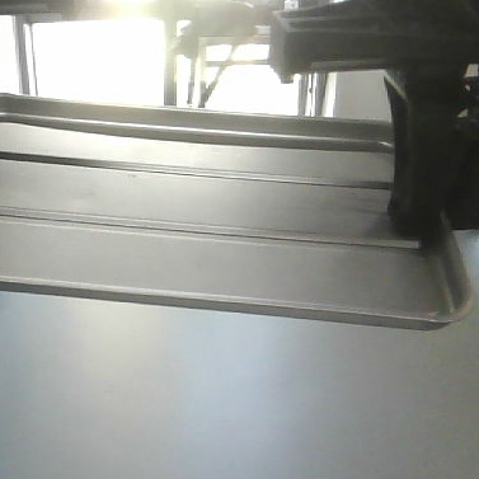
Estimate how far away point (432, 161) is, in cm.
24.3
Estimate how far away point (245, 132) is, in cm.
33.6
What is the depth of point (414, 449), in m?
1.46
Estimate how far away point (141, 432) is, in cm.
156.1
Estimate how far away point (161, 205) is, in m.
0.29
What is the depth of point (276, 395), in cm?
167.3
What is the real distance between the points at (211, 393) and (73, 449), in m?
0.42
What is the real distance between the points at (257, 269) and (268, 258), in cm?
0.9
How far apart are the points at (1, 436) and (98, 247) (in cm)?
138.0
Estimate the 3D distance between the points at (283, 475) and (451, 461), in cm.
37.3
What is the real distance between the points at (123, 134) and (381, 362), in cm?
165.7
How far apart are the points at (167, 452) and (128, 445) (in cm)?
9.8
